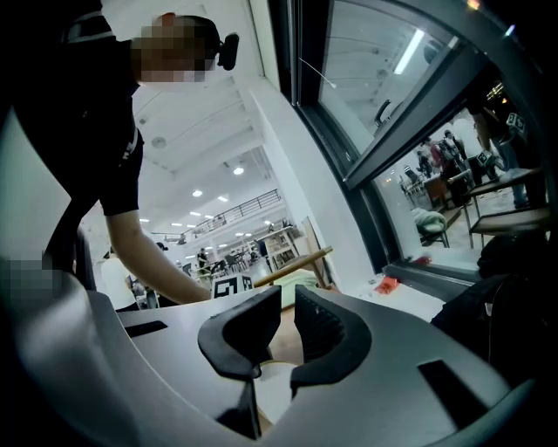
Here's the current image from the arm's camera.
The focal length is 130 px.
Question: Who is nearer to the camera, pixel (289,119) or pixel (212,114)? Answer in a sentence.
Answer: Comparing pixel (289,119) and pixel (212,114), the smaller distance from the camera belongs to pixel (289,119).

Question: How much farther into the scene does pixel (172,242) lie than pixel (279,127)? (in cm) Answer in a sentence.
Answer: The range offset of pixel (172,242) beyond pixel (279,127) is 288 centimeters.

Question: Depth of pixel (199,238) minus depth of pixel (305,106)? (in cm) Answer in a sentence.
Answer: Measured from the camera, pixel (199,238) sits behind pixel (305,106) by 312 centimeters.

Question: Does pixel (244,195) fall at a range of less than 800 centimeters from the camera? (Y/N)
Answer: Y.

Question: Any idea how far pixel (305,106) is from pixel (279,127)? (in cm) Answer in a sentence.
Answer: The estimated distance from pixel (279,127) to pixel (305,106) is 28 centimeters.

